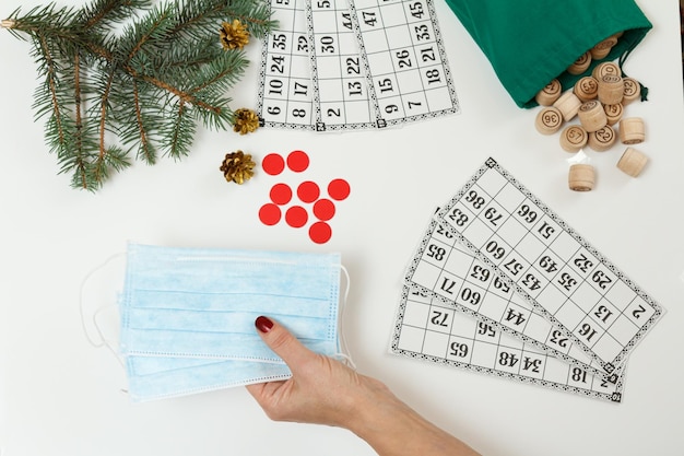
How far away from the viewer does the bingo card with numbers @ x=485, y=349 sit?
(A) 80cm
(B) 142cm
(A)

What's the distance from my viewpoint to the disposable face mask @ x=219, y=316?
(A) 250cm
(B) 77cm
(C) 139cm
(B)

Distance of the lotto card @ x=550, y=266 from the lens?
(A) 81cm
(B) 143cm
(A)

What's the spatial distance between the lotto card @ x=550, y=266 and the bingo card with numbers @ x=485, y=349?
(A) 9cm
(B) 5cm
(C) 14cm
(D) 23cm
(A)

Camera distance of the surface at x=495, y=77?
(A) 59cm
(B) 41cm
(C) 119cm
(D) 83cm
(D)

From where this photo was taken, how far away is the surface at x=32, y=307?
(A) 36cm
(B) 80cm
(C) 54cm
(B)

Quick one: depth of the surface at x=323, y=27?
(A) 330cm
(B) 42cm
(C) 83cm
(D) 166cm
(C)

